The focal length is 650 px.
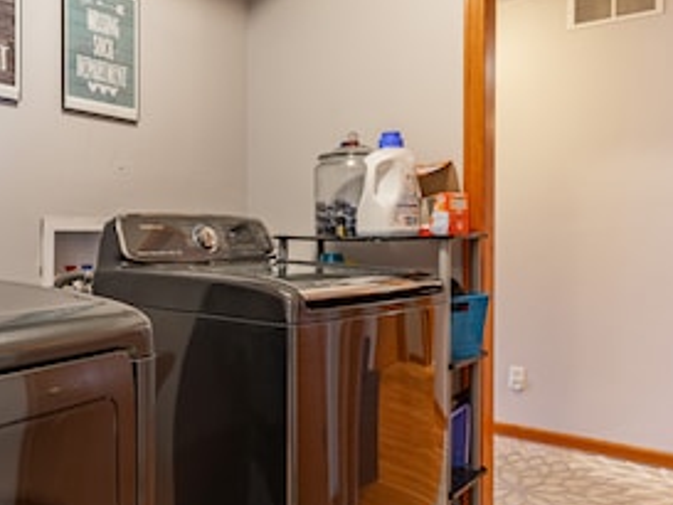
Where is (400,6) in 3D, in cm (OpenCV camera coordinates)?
(19, -85, 236)

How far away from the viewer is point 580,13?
402 cm

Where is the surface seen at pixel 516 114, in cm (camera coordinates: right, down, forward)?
(98, -81, 418)

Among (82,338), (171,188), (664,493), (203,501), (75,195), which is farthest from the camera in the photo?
(664,493)

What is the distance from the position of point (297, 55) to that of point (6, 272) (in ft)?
4.65

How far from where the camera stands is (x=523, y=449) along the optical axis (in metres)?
3.97

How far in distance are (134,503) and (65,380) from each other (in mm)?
225

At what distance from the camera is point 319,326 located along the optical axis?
134 centimetres

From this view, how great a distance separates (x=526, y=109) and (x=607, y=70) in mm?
428

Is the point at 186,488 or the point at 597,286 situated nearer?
the point at 186,488

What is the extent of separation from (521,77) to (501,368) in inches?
67.1

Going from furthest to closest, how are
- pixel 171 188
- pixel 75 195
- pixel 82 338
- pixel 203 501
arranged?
1. pixel 171 188
2. pixel 75 195
3. pixel 203 501
4. pixel 82 338

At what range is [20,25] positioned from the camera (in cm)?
164

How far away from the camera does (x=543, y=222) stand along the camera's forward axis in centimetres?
414

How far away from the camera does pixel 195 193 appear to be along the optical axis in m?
2.33

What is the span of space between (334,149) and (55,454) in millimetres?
1840

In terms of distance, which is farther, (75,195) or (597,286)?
(597,286)

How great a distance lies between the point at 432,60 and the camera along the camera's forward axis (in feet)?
7.54

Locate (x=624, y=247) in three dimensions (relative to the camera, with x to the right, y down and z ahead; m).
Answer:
(1.44, -0.03, 3.96)

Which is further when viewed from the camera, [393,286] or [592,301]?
[592,301]

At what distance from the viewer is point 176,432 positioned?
4.78 feet

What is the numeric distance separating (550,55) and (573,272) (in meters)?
1.24

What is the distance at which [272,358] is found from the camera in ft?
4.28
